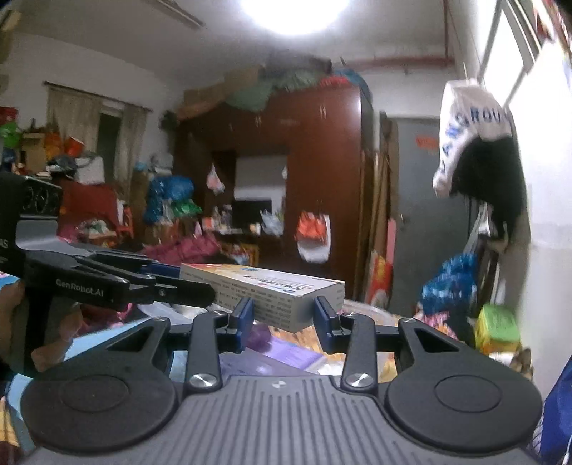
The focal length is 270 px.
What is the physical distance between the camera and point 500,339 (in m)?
0.678

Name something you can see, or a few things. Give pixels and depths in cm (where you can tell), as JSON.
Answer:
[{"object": "white cap", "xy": [468, 125], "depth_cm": 88.2}, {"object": "long box", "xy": [260, 290]}, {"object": "dark red wardrobe", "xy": [321, 161], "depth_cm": 246.9}]

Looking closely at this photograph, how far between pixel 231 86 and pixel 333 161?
68.82 inches

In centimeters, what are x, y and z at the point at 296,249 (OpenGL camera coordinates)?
(13.4, -8.6, -261.6)

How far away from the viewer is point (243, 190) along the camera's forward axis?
11.437ft

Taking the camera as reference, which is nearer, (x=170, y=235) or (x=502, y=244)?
(x=502, y=244)

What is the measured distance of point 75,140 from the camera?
7.569 ft

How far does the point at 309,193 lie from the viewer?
8.374 ft

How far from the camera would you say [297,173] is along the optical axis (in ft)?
8.548

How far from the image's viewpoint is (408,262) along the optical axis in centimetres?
239.0

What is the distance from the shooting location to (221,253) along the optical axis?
5.076 feet

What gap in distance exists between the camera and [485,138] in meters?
0.905

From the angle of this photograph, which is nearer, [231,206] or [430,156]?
[430,156]

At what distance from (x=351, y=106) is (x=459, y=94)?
1.504 metres

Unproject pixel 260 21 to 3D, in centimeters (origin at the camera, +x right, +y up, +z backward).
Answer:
(-25.3, 247.2, -225.4)

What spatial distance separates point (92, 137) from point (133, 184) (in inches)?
37.24

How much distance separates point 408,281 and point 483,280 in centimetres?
121.3

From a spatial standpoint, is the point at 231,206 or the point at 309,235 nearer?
the point at 309,235
